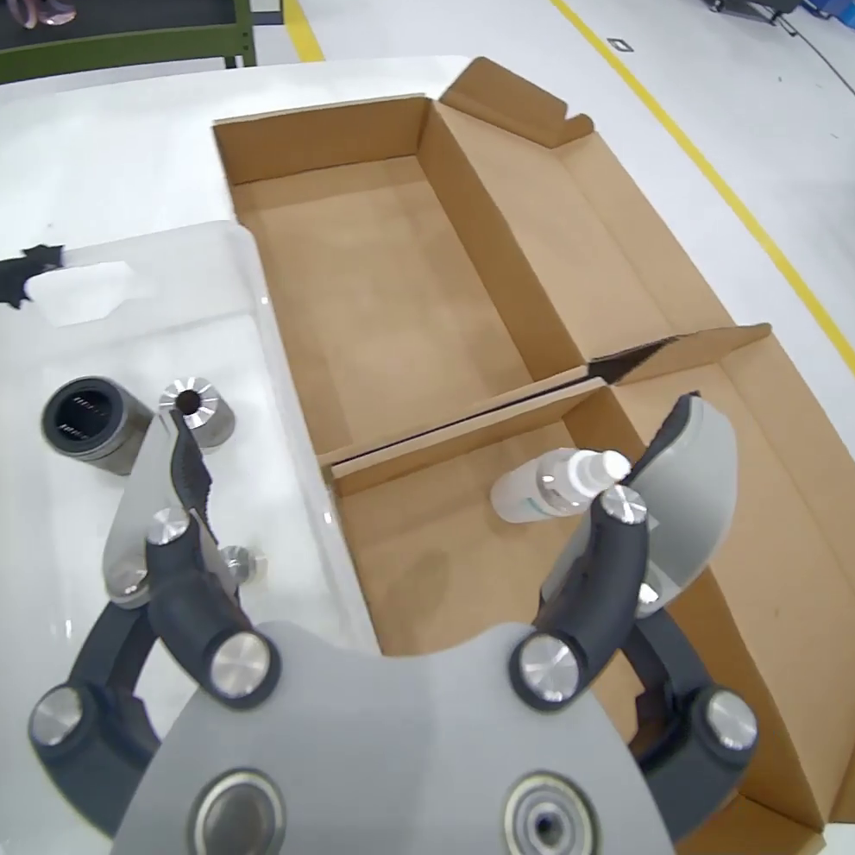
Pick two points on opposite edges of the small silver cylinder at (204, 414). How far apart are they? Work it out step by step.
Real size: about 5.6 cm
Edge pixels: (171, 383), (228, 436)
Size in pixels = sqrt((228 - 171)^2 + (436 - 383)^2) = 78 px
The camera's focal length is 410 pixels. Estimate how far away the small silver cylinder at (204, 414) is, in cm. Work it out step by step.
Depth = focal length * real size / size in pixels = 410 * 5.6 / 78 = 29.4 cm
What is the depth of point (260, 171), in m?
0.408
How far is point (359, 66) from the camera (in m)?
0.512
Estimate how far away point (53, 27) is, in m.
0.740
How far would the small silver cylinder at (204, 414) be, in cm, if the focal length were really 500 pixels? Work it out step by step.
Depth = focal length * real size / size in pixels = 500 * 5.6 / 78 = 35.9 cm
